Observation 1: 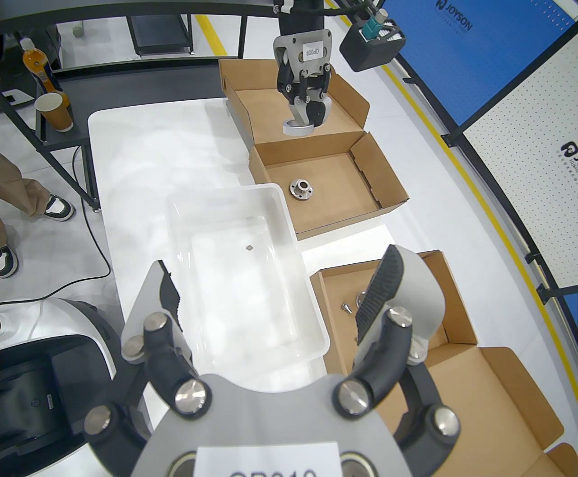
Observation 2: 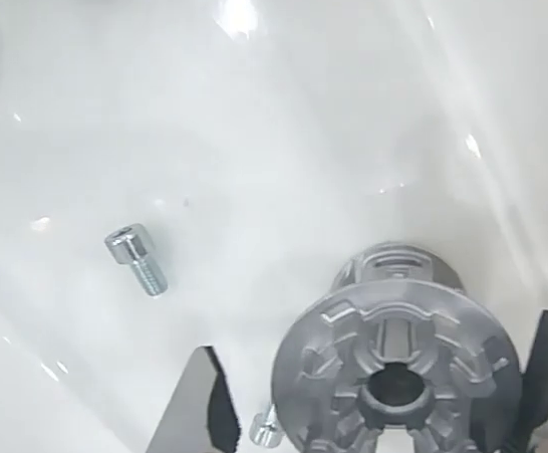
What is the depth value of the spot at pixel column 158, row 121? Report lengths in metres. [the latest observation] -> 0.163 m or so.
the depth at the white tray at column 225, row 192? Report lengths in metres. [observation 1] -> Somewhere near 0.380 m.
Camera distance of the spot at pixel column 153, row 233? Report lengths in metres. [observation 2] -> Somewhere near 0.174 m.
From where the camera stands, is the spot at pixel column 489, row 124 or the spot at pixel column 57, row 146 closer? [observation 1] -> Should be the spot at pixel column 57, row 146.
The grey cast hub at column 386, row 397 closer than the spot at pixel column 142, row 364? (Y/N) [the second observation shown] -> Y.
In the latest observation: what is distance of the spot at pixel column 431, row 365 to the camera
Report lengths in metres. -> Estimated at 0.098 m.
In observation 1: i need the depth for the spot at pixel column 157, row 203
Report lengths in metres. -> Approximately 0.419 m.
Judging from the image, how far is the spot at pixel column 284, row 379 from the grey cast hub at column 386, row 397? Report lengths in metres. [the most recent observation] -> Just about 0.024 m.
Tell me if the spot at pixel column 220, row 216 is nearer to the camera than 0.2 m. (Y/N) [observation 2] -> Y.
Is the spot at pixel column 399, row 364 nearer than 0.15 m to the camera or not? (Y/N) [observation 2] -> Y.
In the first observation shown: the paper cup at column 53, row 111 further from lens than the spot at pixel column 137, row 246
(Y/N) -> Y.
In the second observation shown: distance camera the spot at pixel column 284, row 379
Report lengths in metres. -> Roughly 0.109 m from the viewpoint.
